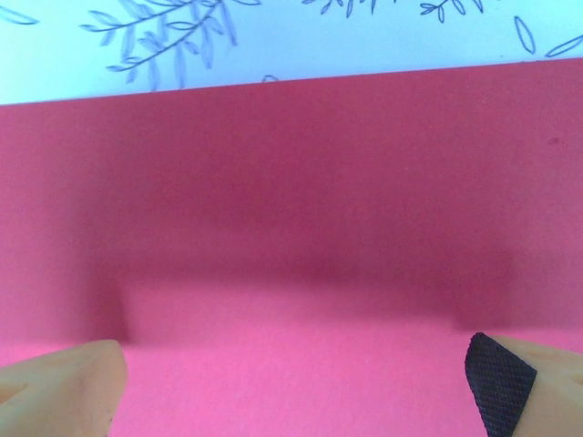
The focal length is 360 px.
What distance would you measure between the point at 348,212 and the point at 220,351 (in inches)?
2.15

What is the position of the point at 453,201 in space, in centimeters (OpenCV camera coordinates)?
(4.2, -0.4, 9.4)

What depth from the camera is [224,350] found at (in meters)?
0.103

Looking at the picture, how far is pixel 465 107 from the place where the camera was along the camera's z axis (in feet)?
0.289

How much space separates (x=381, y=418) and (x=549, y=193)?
0.082 metres

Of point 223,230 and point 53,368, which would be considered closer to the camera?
point 53,368

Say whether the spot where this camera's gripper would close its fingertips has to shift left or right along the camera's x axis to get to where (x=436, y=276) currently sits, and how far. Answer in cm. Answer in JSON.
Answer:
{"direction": "right", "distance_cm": 3.8}

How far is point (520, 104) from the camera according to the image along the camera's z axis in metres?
0.088

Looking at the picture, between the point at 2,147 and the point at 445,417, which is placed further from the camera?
the point at 445,417

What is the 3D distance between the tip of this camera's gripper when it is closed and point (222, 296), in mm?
26

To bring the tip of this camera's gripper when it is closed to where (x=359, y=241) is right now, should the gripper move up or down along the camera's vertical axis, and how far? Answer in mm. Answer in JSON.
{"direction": "up", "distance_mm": 29}

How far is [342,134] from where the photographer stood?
0.292 ft

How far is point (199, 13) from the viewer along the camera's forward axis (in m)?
0.082

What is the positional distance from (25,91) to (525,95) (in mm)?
122

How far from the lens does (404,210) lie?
94 mm

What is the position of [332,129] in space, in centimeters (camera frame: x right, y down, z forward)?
(0.9, -2.2, 8.9)

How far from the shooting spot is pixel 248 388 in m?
0.106

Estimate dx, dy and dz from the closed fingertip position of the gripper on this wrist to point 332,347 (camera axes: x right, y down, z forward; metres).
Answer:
(0.010, 0.002, 0.010)

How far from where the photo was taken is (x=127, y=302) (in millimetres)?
99

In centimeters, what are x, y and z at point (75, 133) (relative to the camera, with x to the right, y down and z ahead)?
(-5.5, -2.1, 8.8)

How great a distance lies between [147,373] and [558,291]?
0.399 feet

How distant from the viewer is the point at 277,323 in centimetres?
10.1

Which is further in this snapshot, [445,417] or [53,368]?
[445,417]

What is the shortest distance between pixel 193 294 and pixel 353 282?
0.146ft

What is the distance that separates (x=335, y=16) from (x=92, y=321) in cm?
10.3
